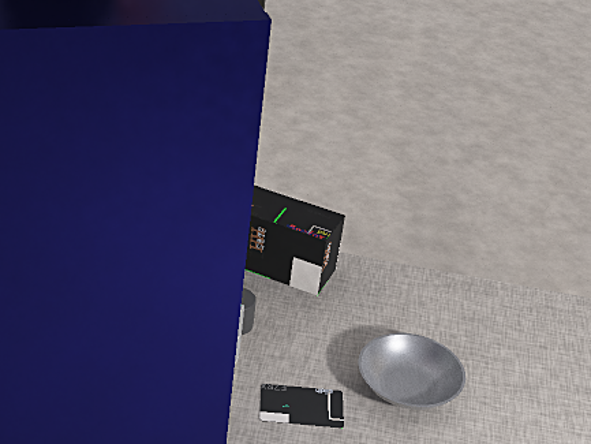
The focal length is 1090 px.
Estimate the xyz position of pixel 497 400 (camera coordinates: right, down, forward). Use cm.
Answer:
(21.4, 19.0, 115.5)

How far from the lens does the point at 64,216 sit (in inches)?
23.45

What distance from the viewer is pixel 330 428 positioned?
1.094 m

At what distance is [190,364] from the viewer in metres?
0.690

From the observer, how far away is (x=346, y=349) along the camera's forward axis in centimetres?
119.6

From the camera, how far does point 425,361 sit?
1.180 metres

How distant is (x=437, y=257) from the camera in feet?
9.432

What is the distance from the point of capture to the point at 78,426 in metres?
0.693

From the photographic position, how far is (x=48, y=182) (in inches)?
22.83

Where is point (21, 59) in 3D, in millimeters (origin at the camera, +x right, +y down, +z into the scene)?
(-135, -80, 534)

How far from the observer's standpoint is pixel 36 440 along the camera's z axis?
68.9 cm
